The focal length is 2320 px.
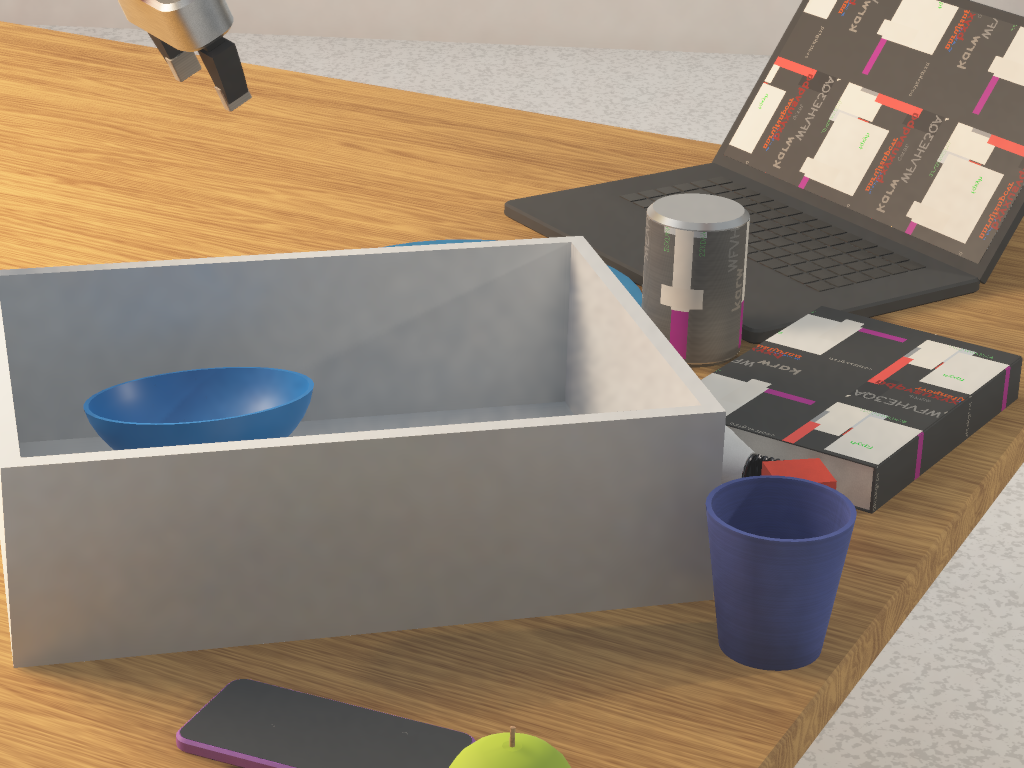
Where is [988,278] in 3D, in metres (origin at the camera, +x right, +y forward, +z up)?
(0.383, 1.865, 0.085)

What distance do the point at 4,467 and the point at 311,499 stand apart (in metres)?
0.17

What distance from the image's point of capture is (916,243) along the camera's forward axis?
188.9 centimetres

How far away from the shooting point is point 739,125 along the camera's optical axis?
6.836 ft

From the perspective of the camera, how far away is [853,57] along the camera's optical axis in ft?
6.61

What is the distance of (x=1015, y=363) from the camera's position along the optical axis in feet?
5.31

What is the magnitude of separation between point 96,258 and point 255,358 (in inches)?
14.32

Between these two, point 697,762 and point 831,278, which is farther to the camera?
point 831,278

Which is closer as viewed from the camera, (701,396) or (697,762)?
(697,762)

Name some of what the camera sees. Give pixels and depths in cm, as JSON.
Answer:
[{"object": "book", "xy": [863, 398], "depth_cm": 155.1}, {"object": "cup", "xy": [775, 574], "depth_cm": 124.6}]

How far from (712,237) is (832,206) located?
1.185 ft

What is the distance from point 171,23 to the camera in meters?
1.67

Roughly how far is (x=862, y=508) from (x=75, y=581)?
1.664 feet

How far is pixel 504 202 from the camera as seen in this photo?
200.8 cm

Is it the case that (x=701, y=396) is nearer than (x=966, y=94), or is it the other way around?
(x=701, y=396)

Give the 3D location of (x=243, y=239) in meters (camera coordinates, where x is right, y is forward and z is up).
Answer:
(-0.220, 1.903, 0.118)

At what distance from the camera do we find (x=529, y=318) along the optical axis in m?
1.57

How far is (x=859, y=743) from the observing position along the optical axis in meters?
2.39
